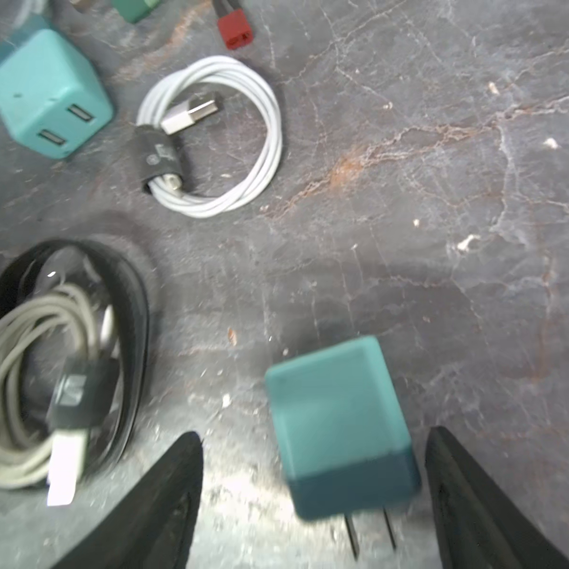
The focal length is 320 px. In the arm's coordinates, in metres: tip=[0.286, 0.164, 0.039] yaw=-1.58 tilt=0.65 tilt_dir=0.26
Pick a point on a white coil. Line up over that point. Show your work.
White coil: pixel (270, 148)
Where the gripper would land: (314, 452)
Offset right in the image ≈ -0.023 m
Offset up in the image ≈ 0.106 m
Image right, in the arm's axes = (cos(yaw), sin(yaw)) = (cos(-1.58), sin(-1.58)) = (-0.009, -1.000)
Image up, in the arm's axes = (-sin(yaw), cos(yaw)) = (1.000, -0.009)
Move = offset right × image right + offset up × image up = -0.023 × (-0.009, -1.000) + 0.106 × (1.000, -0.009) = (0.106, 0.022) m
Goal = tip + move = (0.286, 0.164) + (0.106, 0.022) = (0.392, 0.186) m
Distance to move = √(0.106² + 0.022²) = 0.108 m
Already lined up (within 0.02 m)? 0.108 ≥ 0.02, so no
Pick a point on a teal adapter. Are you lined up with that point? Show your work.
Teal adapter: pixel (339, 424)
Where the gripper would land: (314, 452)
Offset right in the image ≈ 0.008 m
Offset up in the image ≈ 0.008 m
Image right, in the arm's axes = (cos(yaw), sin(yaw)) = (cos(-1.58), sin(-1.58)) = (-0.009, -1.000)
Image up, in the arm's axes = (-sin(yaw), cos(yaw)) = (1.000, -0.009)
Move = offset right × image right + offset up × image up = 0.008 × (-0.009, -1.000) + 0.008 × (1.000, -0.009) = (0.008, -0.008) m
Goal = tip + move = (0.286, 0.164) + (0.008, -0.008) = (0.294, 0.156) m
Distance to move = √(0.008² + (-0.008)²) = 0.011 m
Lined up (within 0.02 m)? 0.011 < 0.02, so yes
